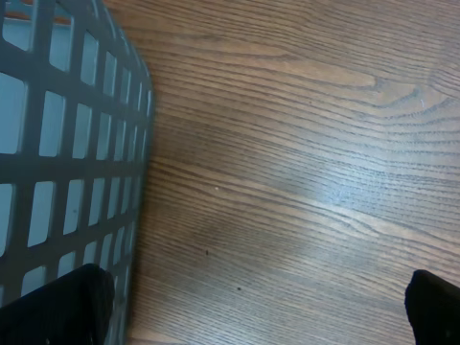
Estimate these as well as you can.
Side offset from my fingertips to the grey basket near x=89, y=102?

Left 3.3 inches.

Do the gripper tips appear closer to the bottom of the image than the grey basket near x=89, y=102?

Yes.

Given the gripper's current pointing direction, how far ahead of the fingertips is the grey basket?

3.4 inches.

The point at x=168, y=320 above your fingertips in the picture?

No.

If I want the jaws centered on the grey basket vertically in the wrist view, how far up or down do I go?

Up 1.4 inches.

